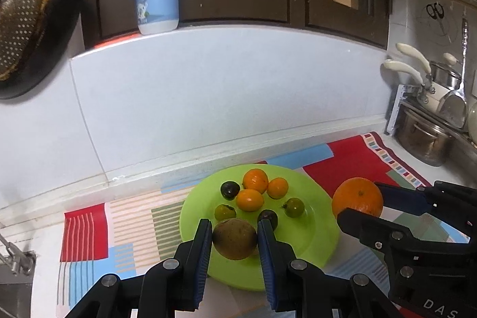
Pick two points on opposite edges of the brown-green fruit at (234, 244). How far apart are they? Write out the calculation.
Actual size ≈ 2.5 cm
Edges: (234, 218), (234, 260)
Apparent size = 260 − 218 = 42 px
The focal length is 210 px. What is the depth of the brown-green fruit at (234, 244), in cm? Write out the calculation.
Distance from the camera = focal length × actual size ÷ apparent size = 210 × 2.5 ÷ 42 = 12.5 cm
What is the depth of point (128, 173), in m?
0.30
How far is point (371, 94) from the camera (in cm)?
42.3
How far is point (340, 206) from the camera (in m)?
0.13
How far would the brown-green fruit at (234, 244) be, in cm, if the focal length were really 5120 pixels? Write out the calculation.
Distance from the camera = focal length × actual size ÷ apparent size = 5120 × 2.5 ÷ 42 = 304.8 cm
